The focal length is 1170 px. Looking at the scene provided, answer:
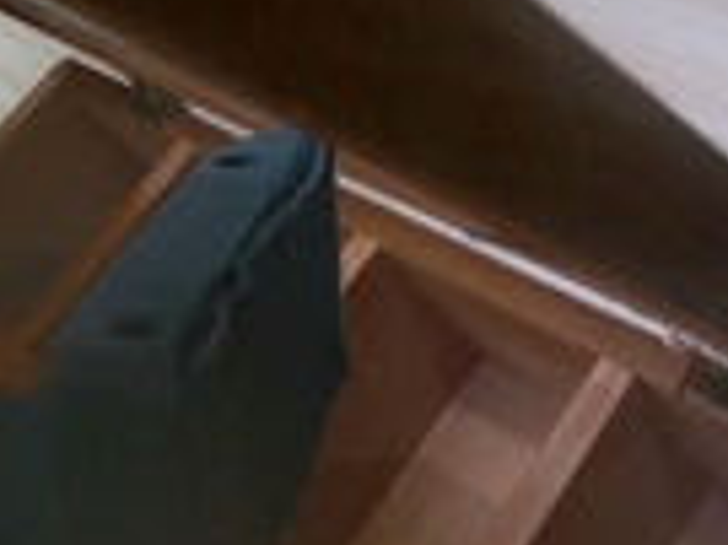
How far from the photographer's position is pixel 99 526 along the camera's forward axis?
0.246 ft

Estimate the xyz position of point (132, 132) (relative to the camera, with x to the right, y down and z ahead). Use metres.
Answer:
(-0.059, -0.037, 0.319)

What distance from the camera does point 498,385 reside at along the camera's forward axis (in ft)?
0.854

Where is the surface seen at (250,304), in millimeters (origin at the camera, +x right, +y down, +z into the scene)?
(-7, 2, 80)

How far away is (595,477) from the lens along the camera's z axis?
19.1 cm

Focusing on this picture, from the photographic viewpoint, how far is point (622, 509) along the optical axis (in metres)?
0.201

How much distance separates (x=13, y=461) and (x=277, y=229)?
2.5 cm

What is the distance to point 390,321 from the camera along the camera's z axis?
0.818ft

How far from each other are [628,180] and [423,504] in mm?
187

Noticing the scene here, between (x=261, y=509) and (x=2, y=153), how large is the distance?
24.9 centimetres

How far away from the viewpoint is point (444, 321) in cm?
25.2

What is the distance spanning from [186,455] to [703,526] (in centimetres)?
16.9

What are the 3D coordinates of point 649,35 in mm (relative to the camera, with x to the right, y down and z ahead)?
(75, -62, 296)

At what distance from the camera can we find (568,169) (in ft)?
0.250

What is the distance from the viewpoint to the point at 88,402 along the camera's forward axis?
7.2cm

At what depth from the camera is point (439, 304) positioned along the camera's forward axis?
246 millimetres
